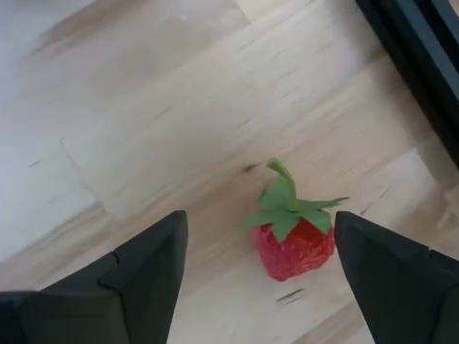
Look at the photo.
If the photo were rotated 180 degrees, would the strawberry near (295, 245) be to the left or right of the frame rail near (448, 84)?
Right
Which direction, left or right, should a viewer glance to move from the frame rail near (448, 84) over to the strawberry near (295, 245) in this picture?
Left
